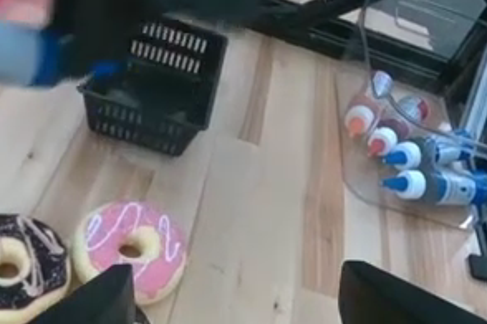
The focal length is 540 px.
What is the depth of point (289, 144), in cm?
55.1
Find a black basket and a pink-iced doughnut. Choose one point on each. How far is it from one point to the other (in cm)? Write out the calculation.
Black basket: pixel (146, 119), depth ≈ 45.3 cm
Pink-iced doughnut: pixel (128, 233), depth ≈ 39.5 cm
Gap in the image plane ≈ 9.2 cm
Depth gap = 45.3 − 39.5 = 5.8 cm
Total distance = √(gap in the image plane² + depth gap²) = √(9.2² + 5.8²) = 10.9 cm
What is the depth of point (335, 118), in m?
0.605
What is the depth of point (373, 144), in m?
0.546
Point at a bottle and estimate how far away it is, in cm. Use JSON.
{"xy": [448, 187], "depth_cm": 51.7}
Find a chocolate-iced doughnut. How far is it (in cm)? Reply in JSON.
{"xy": [5, 262], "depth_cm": 35.3}
